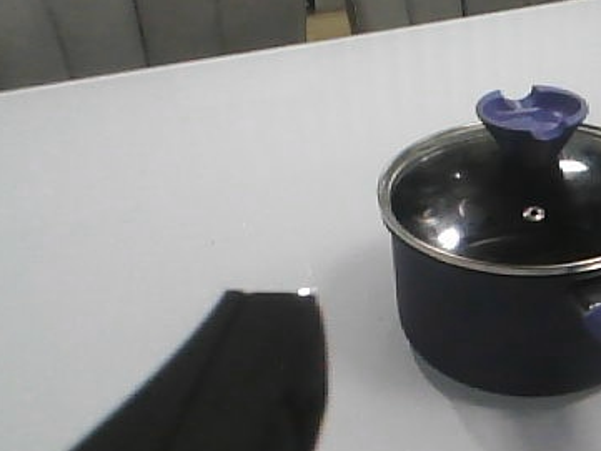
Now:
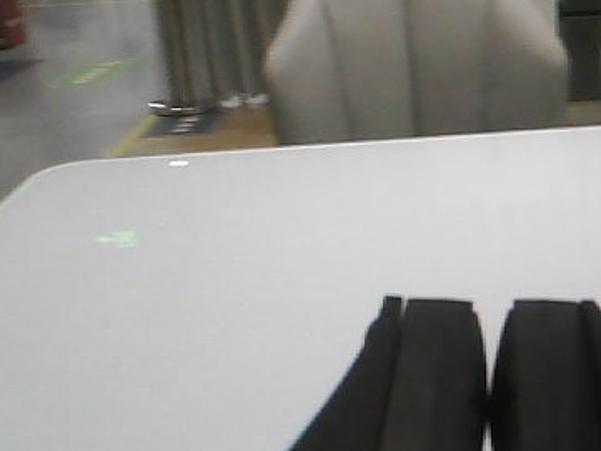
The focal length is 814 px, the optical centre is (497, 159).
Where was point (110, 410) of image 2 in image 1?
out of view
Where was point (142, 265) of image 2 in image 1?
out of view
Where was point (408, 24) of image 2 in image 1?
out of view
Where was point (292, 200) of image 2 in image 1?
[2, 160]
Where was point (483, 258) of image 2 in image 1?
[223, 201]
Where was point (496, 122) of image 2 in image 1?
[235, 31]
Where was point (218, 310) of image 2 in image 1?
out of view
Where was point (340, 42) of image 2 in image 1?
out of view
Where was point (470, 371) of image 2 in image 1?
on the gripper
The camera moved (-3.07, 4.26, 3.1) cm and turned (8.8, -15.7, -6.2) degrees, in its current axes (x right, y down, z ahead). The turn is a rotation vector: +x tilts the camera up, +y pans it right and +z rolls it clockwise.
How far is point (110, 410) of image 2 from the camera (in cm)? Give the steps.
Same point in image 1: out of view, so can't triangulate
Estimated depth ≈ 45.4 cm
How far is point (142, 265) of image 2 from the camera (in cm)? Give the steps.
Same point in image 1: out of view, so can't triangulate
Estimated depth ≈ 62.6 cm
